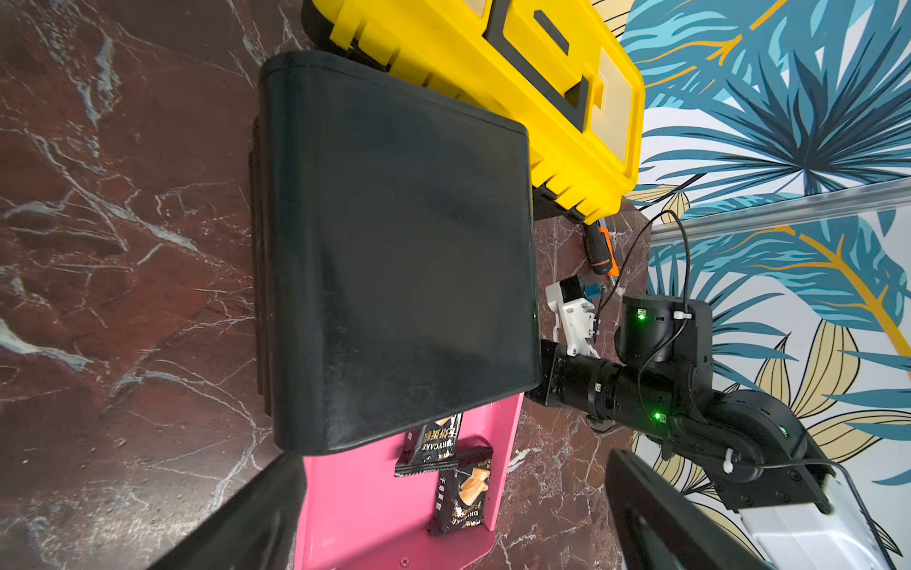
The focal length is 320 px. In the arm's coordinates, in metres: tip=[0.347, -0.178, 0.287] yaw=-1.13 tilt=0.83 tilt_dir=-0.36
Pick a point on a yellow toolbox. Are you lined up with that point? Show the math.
Yellow toolbox: at (533, 60)
Spot straight below the gripper: (350, 400)
Offset right in the image ≈ 0.157 m
Offset up in the image ≈ 0.243 m
Image right, in the arm's axes = (cos(yaw), sin(yaw)) = (cos(-1.13), sin(-1.13)) = (0.427, -0.904)
Image up, in the arm's axes = (-sin(yaw), cos(yaw)) = (0.904, 0.427)
Move = offset right × image right + offset up × image up = 0.157 × (0.427, -0.904) + 0.243 × (0.904, 0.427) = (0.287, -0.038) m
Target = tip + move = (0.347, -0.178) + (0.287, -0.038) = (0.634, -0.216) m
Length of the move = √(0.287² + (-0.038)²) = 0.290 m
Lined up (within 0.02 m)? 0.290 ≥ 0.02, so no
